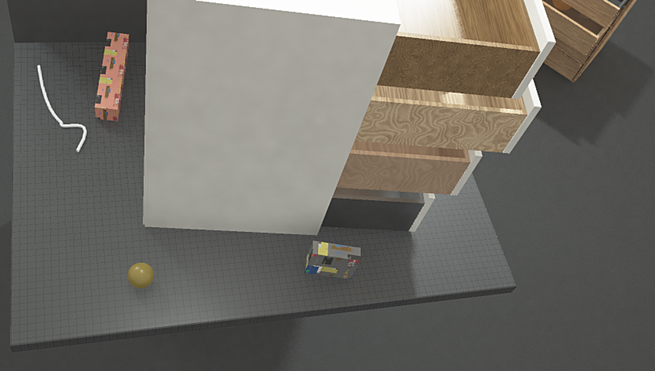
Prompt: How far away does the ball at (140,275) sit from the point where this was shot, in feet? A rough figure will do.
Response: about 4 feet

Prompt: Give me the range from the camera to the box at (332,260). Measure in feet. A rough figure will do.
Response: about 4 feet

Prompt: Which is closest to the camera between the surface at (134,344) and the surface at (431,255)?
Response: the surface at (431,255)

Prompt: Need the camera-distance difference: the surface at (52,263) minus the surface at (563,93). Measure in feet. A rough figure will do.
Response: about -5 feet

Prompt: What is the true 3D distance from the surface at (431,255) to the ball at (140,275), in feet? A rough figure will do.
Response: about 2 feet

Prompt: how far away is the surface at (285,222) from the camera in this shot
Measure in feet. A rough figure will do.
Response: about 4 feet

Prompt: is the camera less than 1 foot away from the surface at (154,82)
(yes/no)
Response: no

